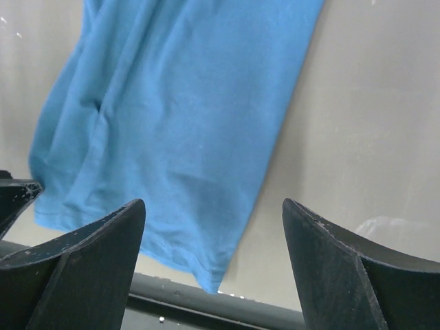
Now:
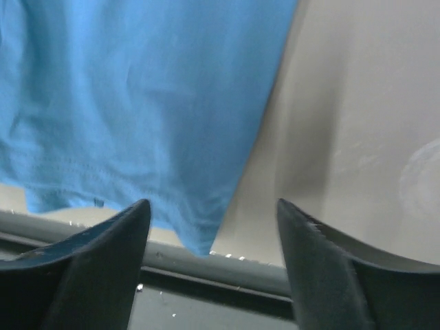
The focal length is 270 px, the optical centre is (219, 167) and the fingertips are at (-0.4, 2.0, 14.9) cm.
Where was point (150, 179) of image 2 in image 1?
[177, 235]
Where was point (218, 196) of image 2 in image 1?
[226, 250]
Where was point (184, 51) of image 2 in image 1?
[207, 153]
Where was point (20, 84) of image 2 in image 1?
[99, 170]
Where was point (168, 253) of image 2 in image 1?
[185, 292]
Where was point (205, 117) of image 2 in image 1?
[219, 195]
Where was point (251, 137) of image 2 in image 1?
[249, 211]
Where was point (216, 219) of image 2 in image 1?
[223, 267]
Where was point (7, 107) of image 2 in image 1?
[87, 185]
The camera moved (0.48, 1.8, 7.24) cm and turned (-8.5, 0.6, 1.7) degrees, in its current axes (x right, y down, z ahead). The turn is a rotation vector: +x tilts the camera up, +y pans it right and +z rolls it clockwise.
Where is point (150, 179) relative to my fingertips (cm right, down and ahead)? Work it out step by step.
In image 1: (177, 235)
Lens distortion: small
With the camera's turn undone = (177, 235) rotated by (8.5, -0.6, -1.7) degrees = (177, 195)
Parallax in x = 177 - 150 = 27 px
Pixels from centre = 177 - 219 = -42 px
Depth = (focal length * move right - pixels from centre * move ahead) / parallax = (270 * 0.48 - (-42) * 7.24) / 27 = (129.6 - (-304.08)) / 27 = 433.68 / 27 = 16.1 cm
Right of the camera = (x - centre x) * depth / focal length = (150 - 219) * 16.1 / 270 = -4.1 cm
Down from the camera = (y - centre y) * depth / focal length = (179 - 167) * 16.1 / 270 = 0.7 cm
Offset = (right, down, depth) - fingertips = (-4.1, 0.7, 16.1) - (-0.4, 2.0, 14.9) = (-3.7, -1.3, 1.2) cm
Would closing now pinch that exact spot? no
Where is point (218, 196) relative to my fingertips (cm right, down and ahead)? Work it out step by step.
In image 1: (226, 250)
Lens distortion: small
With the camera's turn undone = (226, 250) rotated by (8.5, -0.6, -1.7) degrees = (225, 208)
Parallax in y = 208 - 196 = 12 px
Pixels from centre = 208 - 167 = 41 px
Depth = (focal length * move down - pixels from centre * move ahead) / parallax = (270 * 1.8 - 41 * 7.24) / 12 = (486 - 296.84) / 12 = 189.16 / 12 = 15.8 cm
Right of the camera = (x - centre x) * depth / focal length = (218 - 219) * 15.8 / 270 = -0.1 cm
Down from the camera = (y - centre y) * depth / focal length = (196 - 167) * 15.8 / 270 = 1.7 cm
Offset = (right, down, depth) - fingertips = (-0.1, 1.7, 15.8) - (-0.4, 2.0, 14.9) = (0.3, -0.3, 0.9) cm
Would closing now pinch that exact spot? maybe
